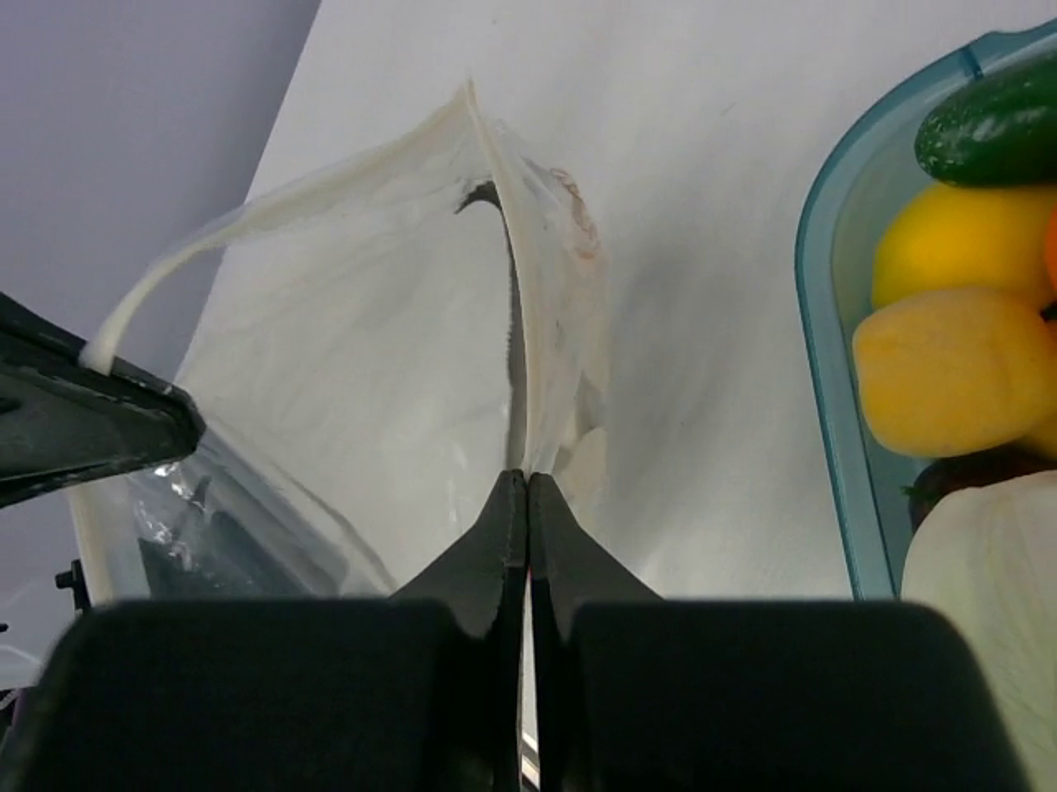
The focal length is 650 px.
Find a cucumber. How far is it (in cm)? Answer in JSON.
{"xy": [988, 136], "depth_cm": 21.9}
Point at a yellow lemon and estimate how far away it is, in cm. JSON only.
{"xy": [955, 235], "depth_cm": 24.0}
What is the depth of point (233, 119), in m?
0.654
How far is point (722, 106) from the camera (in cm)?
37.7
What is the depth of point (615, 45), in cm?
42.5
